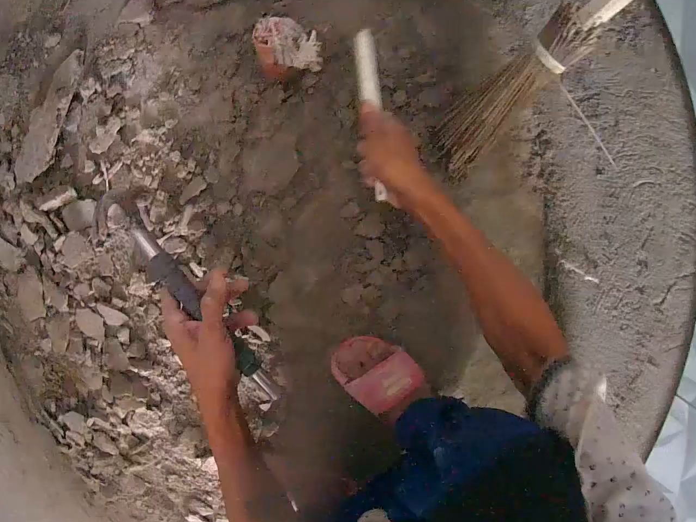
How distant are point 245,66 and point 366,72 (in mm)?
171

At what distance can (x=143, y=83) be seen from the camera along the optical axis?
0.376 meters

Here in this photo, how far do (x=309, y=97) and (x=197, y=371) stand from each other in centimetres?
37.3

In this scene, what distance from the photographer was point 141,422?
43.9 cm

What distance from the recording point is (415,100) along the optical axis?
1.468 feet

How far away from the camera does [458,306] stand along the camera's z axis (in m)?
0.509

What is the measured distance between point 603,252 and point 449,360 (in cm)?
30.3

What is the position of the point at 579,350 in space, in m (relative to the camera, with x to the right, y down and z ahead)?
(0.393, 0.139, 0.450)

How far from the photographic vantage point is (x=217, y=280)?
12.26 inches

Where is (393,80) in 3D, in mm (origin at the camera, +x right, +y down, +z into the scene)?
(71, -260, 434)

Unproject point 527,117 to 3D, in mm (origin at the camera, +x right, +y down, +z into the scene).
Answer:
(312, -246, 479)

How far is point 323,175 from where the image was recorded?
1.466 ft

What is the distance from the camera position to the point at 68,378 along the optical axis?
16.21 inches

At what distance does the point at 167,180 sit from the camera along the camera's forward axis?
15.92 inches

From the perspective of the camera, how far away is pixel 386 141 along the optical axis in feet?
1.208

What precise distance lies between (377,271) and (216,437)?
0.302 m

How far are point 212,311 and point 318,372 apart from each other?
0.789 feet
